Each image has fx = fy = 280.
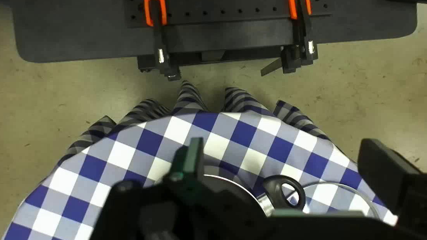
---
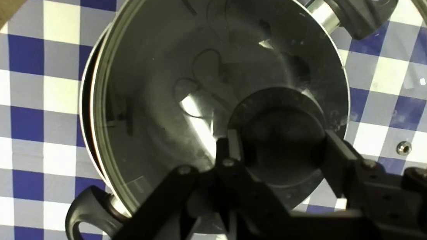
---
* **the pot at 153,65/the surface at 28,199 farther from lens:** surface at 28,199
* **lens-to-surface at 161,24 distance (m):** 0.19
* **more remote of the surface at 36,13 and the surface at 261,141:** surface at 36,13
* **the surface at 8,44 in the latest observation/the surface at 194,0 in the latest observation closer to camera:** surface at 194,0 in the latest observation
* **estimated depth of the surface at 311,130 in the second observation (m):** 0.15
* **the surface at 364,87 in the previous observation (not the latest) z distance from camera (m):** 1.37
